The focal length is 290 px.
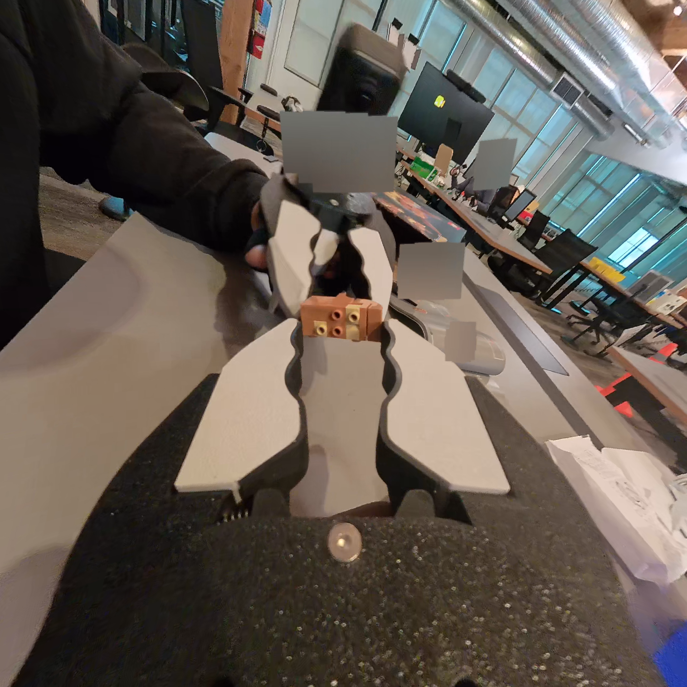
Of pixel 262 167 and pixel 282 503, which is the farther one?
pixel 262 167

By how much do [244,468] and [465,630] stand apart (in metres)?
0.048

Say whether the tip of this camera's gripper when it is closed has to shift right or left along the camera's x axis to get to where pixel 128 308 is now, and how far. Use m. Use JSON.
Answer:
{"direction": "left", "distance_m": 0.165}

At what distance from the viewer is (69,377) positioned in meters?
0.171

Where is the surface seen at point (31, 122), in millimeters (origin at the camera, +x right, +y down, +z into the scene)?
(-201, -142, 185)

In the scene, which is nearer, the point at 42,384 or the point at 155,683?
the point at 155,683

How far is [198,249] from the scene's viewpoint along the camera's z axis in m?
0.311

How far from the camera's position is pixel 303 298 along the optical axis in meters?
0.153

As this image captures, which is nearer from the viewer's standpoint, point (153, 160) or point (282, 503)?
point (282, 503)

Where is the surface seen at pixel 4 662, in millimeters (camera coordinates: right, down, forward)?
(-117, 110, 100)

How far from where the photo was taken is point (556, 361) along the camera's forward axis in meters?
0.544

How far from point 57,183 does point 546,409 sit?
237.1cm

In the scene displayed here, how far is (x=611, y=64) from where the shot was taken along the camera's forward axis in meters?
4.065

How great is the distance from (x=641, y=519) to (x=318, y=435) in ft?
1.011

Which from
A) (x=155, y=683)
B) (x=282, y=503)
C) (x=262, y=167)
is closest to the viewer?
(x=155, y=683)

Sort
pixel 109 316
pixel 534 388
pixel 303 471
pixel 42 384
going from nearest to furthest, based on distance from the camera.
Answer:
pixel 303 471
pixel 42 384
pixel 109 316
pixel 534 388

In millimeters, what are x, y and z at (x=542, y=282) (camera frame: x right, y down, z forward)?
(1862, -574, 2695)

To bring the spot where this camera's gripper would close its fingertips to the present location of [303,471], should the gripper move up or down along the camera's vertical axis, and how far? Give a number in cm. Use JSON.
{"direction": "down", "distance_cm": 4.4}

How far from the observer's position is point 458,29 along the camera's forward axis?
499.2 centimetres

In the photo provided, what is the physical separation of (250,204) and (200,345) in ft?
0.522

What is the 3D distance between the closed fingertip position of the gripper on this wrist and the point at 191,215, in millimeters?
255

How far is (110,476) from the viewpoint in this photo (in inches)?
5.79

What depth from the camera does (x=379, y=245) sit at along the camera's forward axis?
0.681 ft

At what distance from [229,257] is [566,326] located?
5211mm

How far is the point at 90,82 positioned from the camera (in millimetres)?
239

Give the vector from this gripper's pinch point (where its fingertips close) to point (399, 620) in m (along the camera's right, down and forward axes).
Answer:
(0.008, 0.049, -0.103)

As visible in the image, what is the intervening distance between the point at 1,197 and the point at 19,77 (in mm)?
73
